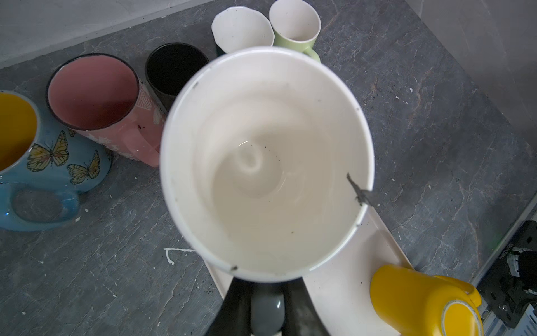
<question>If pixel size alone were used to judge real size, would that method underestimate or overestimate the pink mug at pixel <99, 99> relative to the white mug at pixel <250, 93>?</question>
<answer>underestimate</answer>
<question>To avoid crossing, the arm entering from the image's right edge should take which object, the white mug at pixel <250, 93> or the pink mug at pixel <99, 99>?</question>
<answer>the white mug</answer>
<question>If the pink mug at pixel <99, 99> had been mistakenly moved to exactly where the white mug at pixel <250, 93> is, which way would it need to go back in the image, right or left?</question>
<answer>left</answer>
